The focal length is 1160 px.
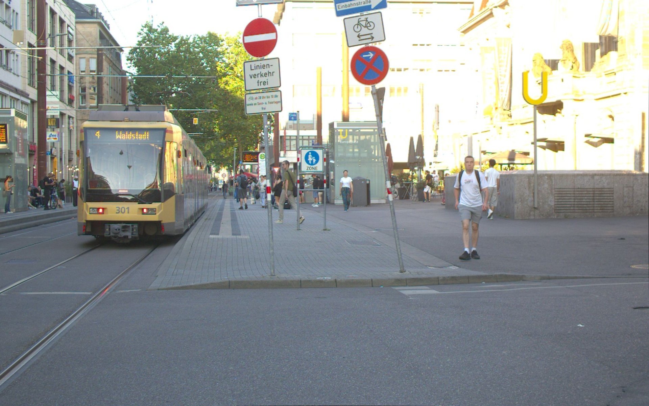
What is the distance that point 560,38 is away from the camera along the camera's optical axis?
7566 centimetres

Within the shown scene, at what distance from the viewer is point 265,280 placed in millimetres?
16212

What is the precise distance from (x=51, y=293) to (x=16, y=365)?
6.17 meters

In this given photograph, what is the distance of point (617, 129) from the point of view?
6660 cm

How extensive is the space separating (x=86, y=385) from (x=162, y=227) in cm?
1890

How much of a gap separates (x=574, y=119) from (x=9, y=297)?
61.1 meters

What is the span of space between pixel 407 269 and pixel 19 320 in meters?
7.80

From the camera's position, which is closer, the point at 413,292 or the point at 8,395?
the point at 8,395

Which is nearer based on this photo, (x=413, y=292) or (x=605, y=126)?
(x=413, y=292)

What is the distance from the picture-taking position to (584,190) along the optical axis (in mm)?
35567

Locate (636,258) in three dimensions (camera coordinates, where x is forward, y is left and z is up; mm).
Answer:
(21387, -5800, -1096)

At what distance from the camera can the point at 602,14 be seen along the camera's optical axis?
220 ft

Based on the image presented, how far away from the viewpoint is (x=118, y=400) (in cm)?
807

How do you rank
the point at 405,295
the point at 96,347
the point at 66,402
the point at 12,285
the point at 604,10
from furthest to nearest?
the point at 604,10 → the point at 12,285 → the point at 405,295 → the point at 96,347 → the point at 66,402

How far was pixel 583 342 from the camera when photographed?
1086cm

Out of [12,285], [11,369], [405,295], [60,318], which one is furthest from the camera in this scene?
[12,285]

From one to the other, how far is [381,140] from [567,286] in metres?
47.1

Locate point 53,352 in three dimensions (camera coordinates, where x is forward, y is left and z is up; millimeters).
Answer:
(10475, 2433, -1381)

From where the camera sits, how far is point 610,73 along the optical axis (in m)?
67.4

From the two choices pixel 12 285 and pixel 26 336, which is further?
pixel 12 285

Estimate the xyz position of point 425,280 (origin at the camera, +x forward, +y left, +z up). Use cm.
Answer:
(1651, -147, -115)

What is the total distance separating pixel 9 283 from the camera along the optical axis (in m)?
17.7

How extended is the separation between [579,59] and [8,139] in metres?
36.3
